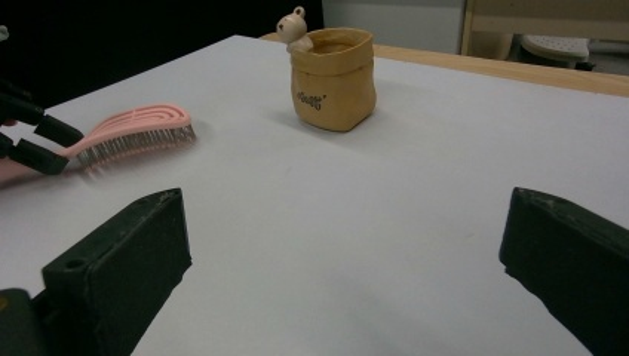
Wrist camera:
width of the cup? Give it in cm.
About 7.7 cm.

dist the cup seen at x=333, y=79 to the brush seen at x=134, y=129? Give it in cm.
About 20.5 cm.

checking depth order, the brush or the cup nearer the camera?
The cup.

